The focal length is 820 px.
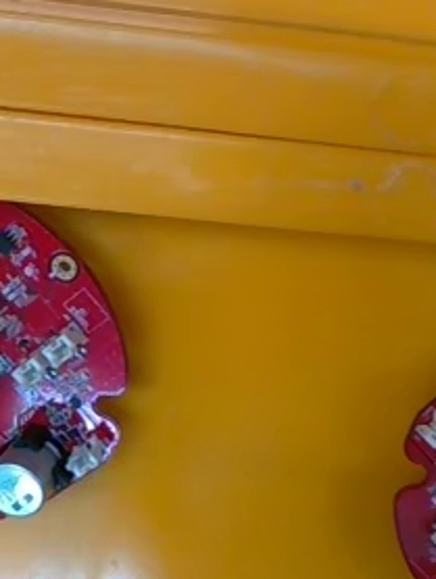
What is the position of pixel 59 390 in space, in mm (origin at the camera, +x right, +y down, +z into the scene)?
(-40, 26, 209)

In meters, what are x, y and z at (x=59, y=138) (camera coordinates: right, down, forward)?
(-0.026, -0.025, 0.141)

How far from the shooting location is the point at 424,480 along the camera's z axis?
0.694ft

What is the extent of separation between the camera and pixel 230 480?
8.94 inches

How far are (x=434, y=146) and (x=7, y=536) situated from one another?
0.550 ft

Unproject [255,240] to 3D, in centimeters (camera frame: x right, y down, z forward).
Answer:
(1.0, -1.2, 20.9)

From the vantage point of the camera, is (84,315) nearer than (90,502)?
Yes

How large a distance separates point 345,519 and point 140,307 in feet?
0.276

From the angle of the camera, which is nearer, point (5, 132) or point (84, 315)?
point (5, 132)

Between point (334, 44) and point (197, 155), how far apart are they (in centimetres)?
6.7

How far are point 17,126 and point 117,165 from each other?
0.018 m

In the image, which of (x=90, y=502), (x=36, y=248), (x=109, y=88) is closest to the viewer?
(x=109, y=88)

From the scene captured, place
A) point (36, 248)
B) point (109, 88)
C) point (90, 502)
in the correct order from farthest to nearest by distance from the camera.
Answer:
point (90, 502) > point (36, 248) > point (109, 88)

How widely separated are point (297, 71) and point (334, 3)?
66mm

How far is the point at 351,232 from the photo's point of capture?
14.2 cm

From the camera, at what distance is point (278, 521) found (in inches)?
9.06

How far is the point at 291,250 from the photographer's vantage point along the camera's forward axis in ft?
0.686

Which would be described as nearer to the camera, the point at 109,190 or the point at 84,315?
the point at 109,190

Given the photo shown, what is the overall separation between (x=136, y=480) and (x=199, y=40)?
0.435ft

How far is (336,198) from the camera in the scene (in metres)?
0.141

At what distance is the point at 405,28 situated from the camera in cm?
19.4

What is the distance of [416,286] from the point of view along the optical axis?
0.210 m

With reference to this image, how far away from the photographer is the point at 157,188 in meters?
0.142
